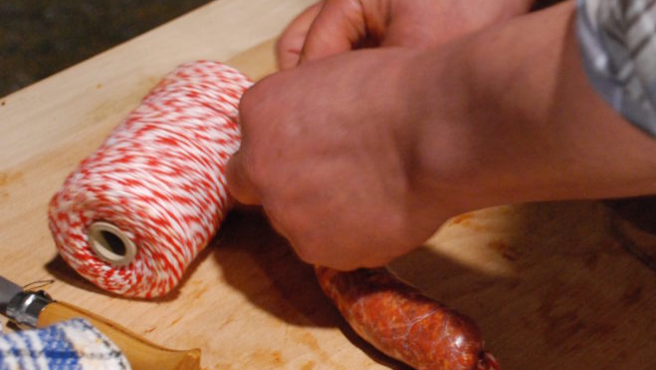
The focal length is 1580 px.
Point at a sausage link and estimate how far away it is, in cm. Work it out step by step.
Pixel: (405, 321)
Edge pixels: (315, 269), (476, 362)
Apparent size = sqrt((476 - 315)^2 + (362 - 269)^2) = 186 px
Actual size: about 9.5 cm
Depth = focal length * actual size / apparent size = 1580 * 9.5 / 186 = 80.7 cm
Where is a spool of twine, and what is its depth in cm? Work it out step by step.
Pixel: (153, 185)
Edge pixels: (92, 282), (227, 65)
Apparent size = sqrt((227 - 92)^2 + (282 - 65)^2) = 256 px
Actual size: about 14.0 cm
Depth = focal length * actual size / apparent size = 1580 * 14.0 / 256 = 86.4 cm
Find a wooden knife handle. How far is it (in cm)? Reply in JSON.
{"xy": [142, 357], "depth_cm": 79.9}
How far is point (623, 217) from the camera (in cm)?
90.8
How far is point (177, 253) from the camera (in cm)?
85.7
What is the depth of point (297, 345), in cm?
85.1
